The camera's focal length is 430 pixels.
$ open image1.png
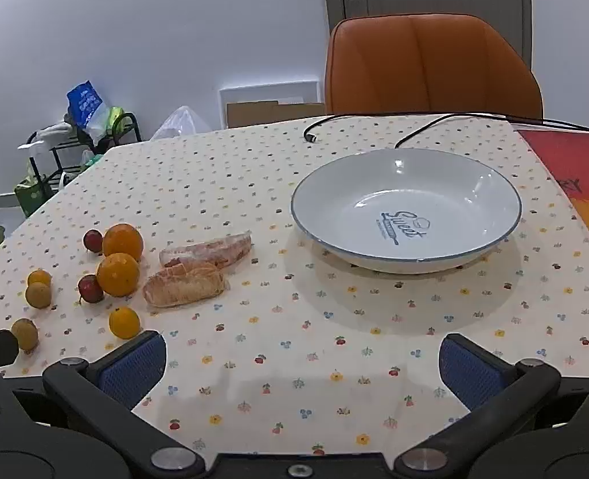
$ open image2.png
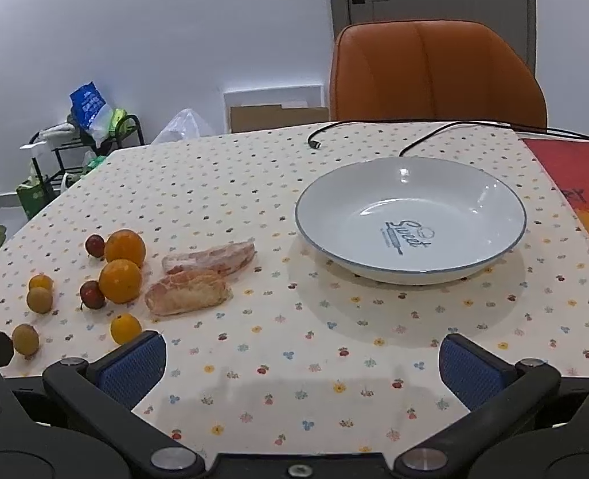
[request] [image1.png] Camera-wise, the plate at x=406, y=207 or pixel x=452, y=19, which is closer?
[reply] Looks like the plate at x=406, y=207.
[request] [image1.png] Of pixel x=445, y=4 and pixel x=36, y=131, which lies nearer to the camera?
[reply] I'd say pixel x=445, y=4.
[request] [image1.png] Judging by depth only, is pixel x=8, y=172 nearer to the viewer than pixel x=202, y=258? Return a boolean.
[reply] false
